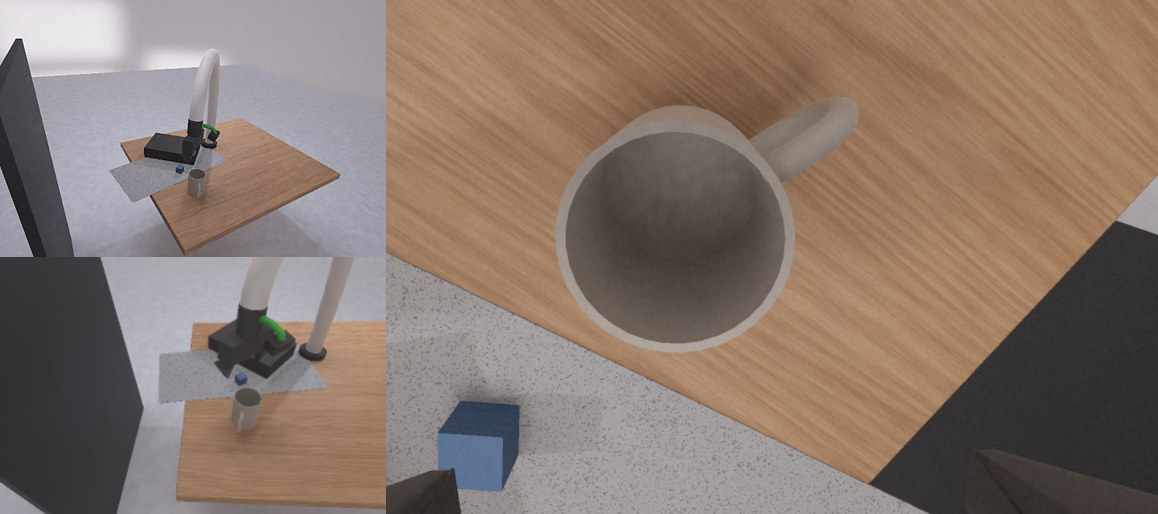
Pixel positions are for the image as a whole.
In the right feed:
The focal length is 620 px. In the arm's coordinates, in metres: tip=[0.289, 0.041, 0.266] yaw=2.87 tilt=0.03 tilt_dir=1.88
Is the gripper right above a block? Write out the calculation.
Block: pixel (481, 444)
Going straight down, the gripper lands at: (702, 243)
Offset right in the image ≈ -0.099 m
Offset up in the image ≈ -0.081 m
Image right, in the arm's axes = (cos(yaw), sin(yaw)) = (cos(2.87), sin(2.87)) = (-0.963, 0.268)
Image up, in the arm's axes = (-sin(yaw), cos(yaw)) = (-0.268, -0.963)
Move = offset right × image right + offset up × image up = -0.099 × (-0.963, 0.268) + (-0.081) × (-0.268, -0.963) = (0.117, 0.051) m
Target = tip + move = (0.289, 0.041) + (0.117, 0.051) = (0.406, 0.092) m
Length of the move = √(0.117² + 0.051²) = 0.128 m
Lined up (within 0.02 m)? 0.128 ≥ 0.02, so no
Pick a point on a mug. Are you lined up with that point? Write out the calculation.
Mug: pixel (688, 222)
Going straight down, the gripper lands at: (702, 243)
Offset right in the image ≈ -0.005 m
Offset up in the image ≈ 0.010 m
Image right, in the arm's axes = (cos(yaw), sin(yaw)) = (cos(2.87), sin(2.87)) = (-0.963, 0.268)
Image up, in the arm's axes = (-sin(yaw), cos(yaw)) = (-0.268, -0.963)
Move = offset right × image right + offset up × image up = -0.005 × (-0.963, 0.268) + 0.010 × (-0.268, -0.963) = (0.002, -0.011) m
Target = tip + move = (0.289, 0.041) + (0.002, -0.011) = (0.291, 0.030) m
Length of the move = √(0.002² + (-0.011)²) = 0.011 m
Lined up (within 0.02 m)? 0.011 < 0.02, so yes
